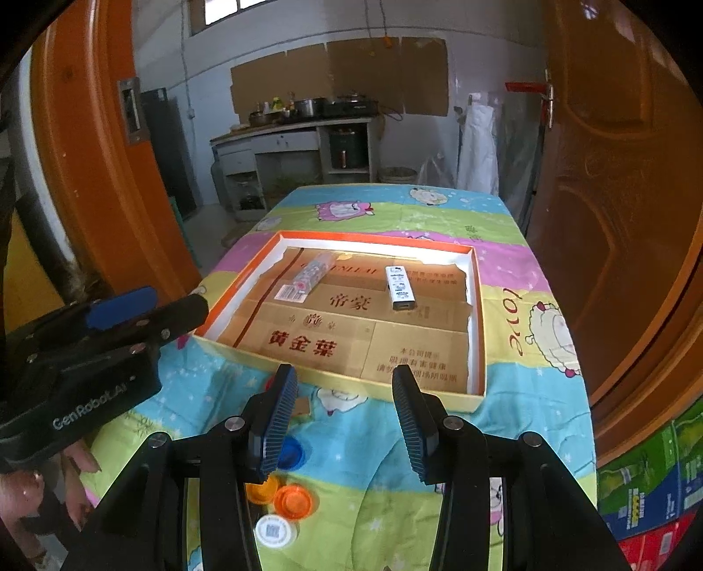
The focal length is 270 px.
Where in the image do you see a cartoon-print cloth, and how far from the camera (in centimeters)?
(527,395), 21.0 centimeters

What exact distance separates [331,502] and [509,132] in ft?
6.79

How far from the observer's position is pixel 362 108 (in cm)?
130.8

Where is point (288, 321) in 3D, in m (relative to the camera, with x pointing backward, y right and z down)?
(-0.311, -0.067, 0.023)

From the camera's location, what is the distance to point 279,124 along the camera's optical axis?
1.48 meters

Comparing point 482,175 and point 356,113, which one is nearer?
point 482,175

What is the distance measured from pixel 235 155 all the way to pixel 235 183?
0.930 feet

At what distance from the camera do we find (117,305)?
0.13 meters

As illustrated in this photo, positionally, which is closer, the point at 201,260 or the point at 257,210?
the point at 201,260

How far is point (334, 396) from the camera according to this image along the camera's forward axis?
237 millimetres

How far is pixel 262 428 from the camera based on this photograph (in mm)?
75

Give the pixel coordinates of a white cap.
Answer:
(275, 532)

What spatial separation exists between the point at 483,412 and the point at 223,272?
40.2 cm

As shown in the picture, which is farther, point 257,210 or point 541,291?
point 257,210

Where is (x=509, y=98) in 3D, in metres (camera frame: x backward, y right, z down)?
(-1.287, 1.191, -1.477)

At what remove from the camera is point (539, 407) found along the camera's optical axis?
7.82 inches

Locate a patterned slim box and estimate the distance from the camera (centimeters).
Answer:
(400, 287), 31.3 centimeters

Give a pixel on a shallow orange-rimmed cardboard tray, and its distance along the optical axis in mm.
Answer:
(477,308), 274 mm

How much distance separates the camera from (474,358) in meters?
0.24

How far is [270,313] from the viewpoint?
1.057ft

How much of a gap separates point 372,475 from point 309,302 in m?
0.21

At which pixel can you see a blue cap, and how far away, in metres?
(292,453), 0.199 metres
